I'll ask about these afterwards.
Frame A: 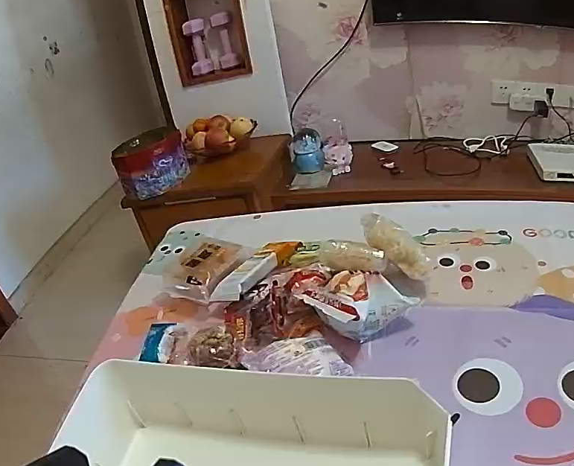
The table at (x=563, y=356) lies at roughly 371 mm from the camera.
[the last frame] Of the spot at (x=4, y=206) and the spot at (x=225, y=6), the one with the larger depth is the spot at (x=4, y=206).
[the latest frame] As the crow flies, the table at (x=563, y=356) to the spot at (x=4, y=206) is 2451 mm.
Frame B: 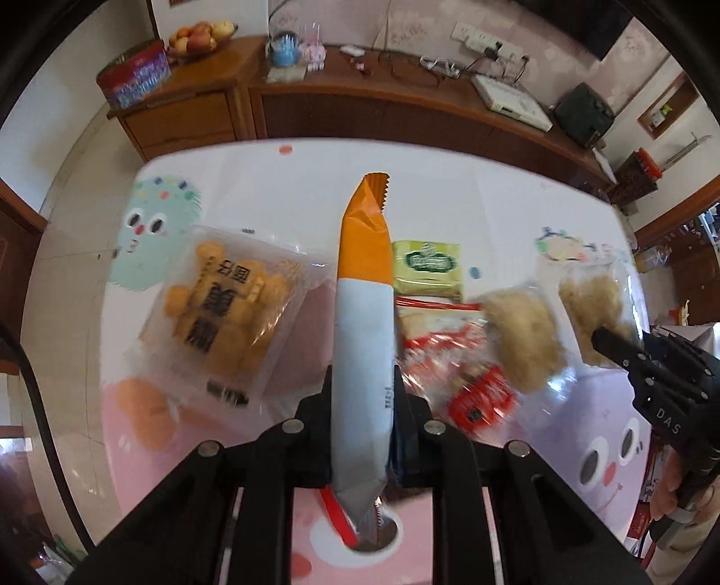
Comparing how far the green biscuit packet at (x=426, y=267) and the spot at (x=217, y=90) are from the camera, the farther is the spot at (x=217, y=90).
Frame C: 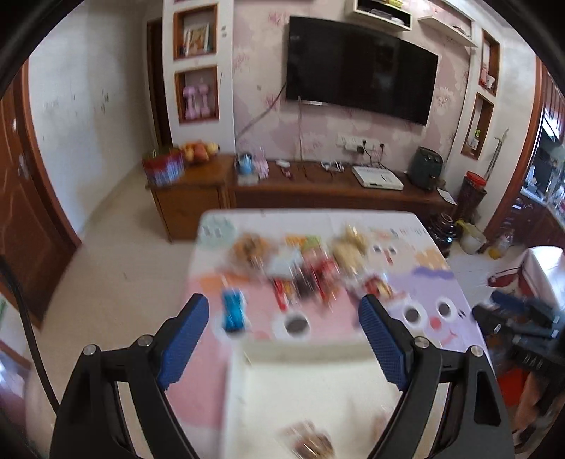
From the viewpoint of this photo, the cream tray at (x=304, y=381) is 285 mm away.
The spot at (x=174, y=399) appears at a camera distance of 245 mm.
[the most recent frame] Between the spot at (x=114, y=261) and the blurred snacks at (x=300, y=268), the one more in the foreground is the blurred snacks at (x=300, y=268).
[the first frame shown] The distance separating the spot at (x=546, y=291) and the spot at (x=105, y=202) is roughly 2768 mm.
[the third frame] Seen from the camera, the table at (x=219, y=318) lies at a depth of 365 mm.
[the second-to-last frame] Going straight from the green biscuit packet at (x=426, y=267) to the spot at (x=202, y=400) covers 167 mm.
